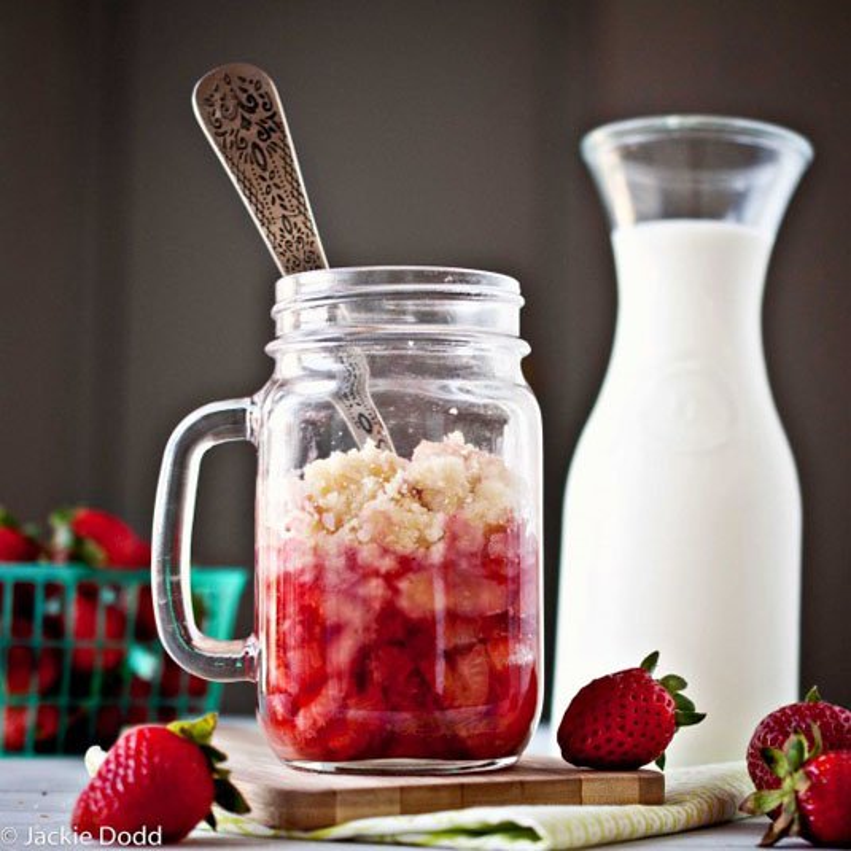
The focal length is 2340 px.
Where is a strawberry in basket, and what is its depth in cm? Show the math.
Position in the image: (97, 540)
Edges: (51, 525), (150, 555)
Span in pixels = √((150 - 51)² + (555 - 525)²) = 103 px
Physical span ≈ 3.6 cm
Depth = focal length · physical span / span in pixels = 2340 · 3.6 / 103 = 81.8 cm
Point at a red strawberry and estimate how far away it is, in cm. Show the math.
Position in the image: (158, 783)
Edges: (73, 812), (225, 757)
Span in pixels = √((225 - 73)² + (812 - 757)²) = 162 px
Physical span ≈ 3.8 cm
Depth = focal length · physical span / span in pixels = 2340 · 3.8 / 162 = 54.9 cm
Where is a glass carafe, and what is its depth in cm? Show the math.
Position in the image: (689, 431)
Edges: (684, 761), (694, 116)
Span in pixels = √((694 - 684)² + (761 - 116)²) = 645 px
Physical span ≈ 20.5 cm
Depth = focal length · physical span / span in pixels = 2340 · 20.5 / 645 = 74.4 cm
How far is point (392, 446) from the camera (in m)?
0.608
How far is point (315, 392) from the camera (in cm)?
62.3
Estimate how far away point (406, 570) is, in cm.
59.3
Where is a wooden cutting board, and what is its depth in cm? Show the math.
Position in the image: (415, 792)
Edges: (234, 780), (664, 789)
Span in pixels = √((664 - 234)² + (789 - 780)²) = 430 px
Physical span ≈ 10.7 cm
Depth = focal length · physical span / span in pixels = 2340 · 10.7 / 430 = 58.2 cm
